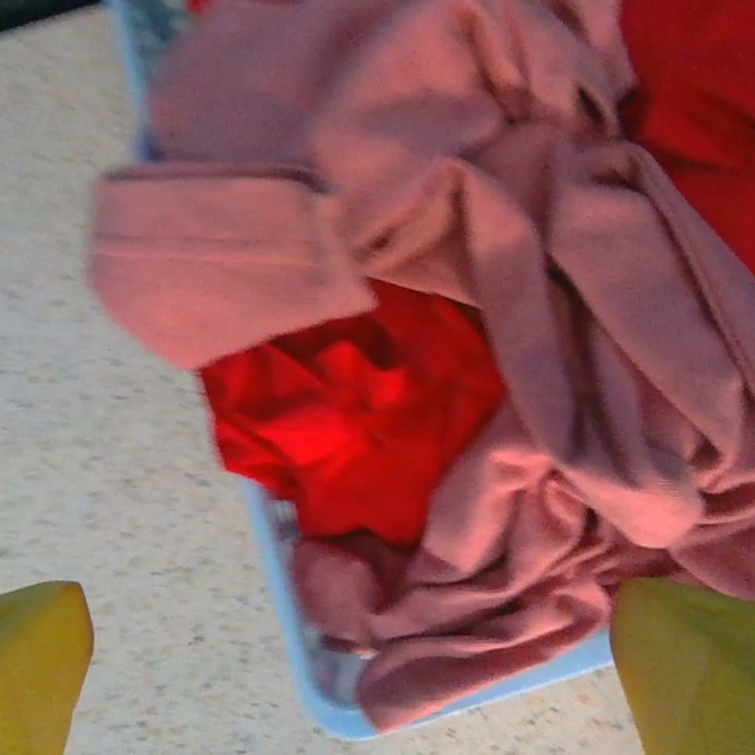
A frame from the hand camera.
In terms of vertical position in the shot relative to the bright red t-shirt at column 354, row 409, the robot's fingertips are further down.
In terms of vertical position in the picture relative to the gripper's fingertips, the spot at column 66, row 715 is further down.
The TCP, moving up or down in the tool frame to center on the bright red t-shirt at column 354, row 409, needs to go 2cm down.
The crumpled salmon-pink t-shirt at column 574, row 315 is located 11cm from the end effector's fingertips.
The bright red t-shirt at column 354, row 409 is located 11cm from the end effector's fingertips.
